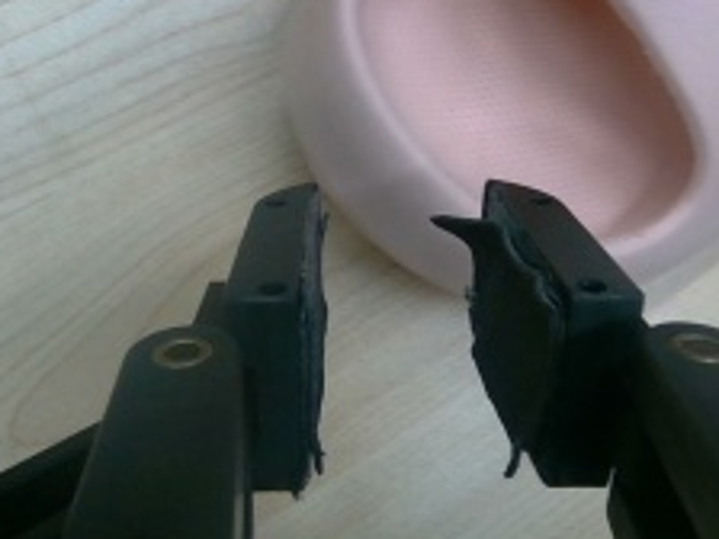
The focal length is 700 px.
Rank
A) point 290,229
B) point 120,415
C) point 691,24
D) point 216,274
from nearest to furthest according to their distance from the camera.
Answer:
point 120,415 < point 290,229 < point 691,24 < point 216,274

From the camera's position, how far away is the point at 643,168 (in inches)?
6.59

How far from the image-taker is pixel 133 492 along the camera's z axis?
59 millimetres

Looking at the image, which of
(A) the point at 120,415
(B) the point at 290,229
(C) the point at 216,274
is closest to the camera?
(A) the point at 120,415

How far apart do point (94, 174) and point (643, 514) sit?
0.136 meters

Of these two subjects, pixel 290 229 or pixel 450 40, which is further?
pixel 450 40

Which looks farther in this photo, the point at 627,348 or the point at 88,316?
the point at 88,316

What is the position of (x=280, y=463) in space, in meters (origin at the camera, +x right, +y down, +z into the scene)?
(-0.010, 0.024, 0.087)

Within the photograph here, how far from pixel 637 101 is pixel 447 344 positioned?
0.075 meters

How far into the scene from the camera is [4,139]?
161 millimetres

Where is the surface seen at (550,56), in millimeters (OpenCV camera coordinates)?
(48, -53, 173)

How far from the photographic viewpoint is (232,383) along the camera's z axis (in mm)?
72

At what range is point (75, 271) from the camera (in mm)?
160

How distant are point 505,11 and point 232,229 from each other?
86 mm

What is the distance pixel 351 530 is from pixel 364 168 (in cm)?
8.5

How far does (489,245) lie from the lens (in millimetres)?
106

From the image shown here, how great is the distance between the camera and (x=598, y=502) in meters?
0.176

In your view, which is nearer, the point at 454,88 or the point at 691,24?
the point at 691,24

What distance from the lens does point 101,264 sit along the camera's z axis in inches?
6.36

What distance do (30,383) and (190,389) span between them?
10.3cm

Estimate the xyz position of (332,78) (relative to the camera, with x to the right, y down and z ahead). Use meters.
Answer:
(-0.006, -0.042, 0.152)

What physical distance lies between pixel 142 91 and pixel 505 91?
8.9 cm

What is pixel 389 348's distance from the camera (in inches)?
6.73
